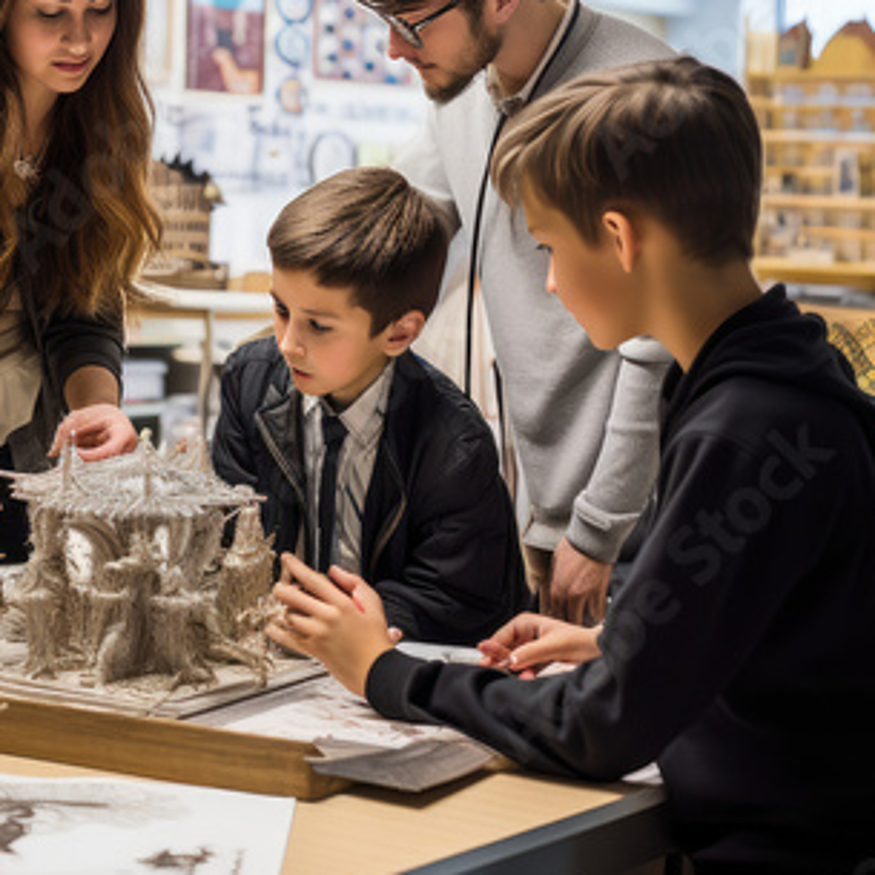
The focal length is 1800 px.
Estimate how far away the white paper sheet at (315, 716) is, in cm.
148.3
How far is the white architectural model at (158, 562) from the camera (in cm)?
153.2
